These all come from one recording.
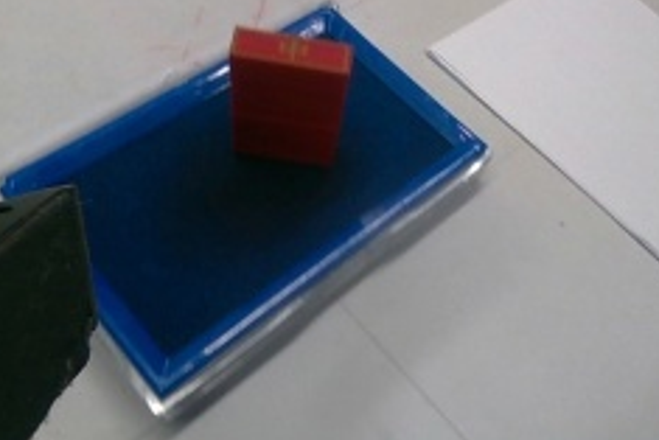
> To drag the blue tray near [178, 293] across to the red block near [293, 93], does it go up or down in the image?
Up
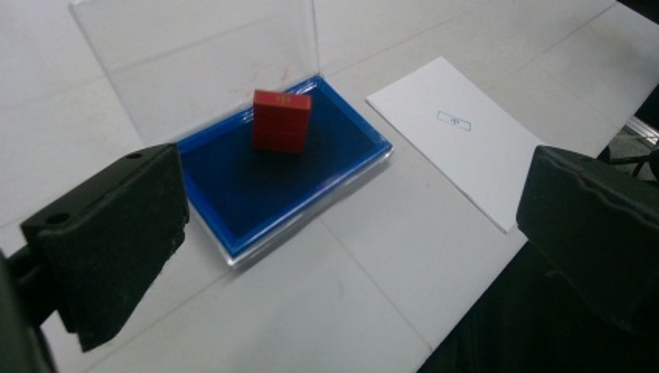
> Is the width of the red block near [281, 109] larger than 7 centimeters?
No
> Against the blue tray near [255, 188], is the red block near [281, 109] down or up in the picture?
Up
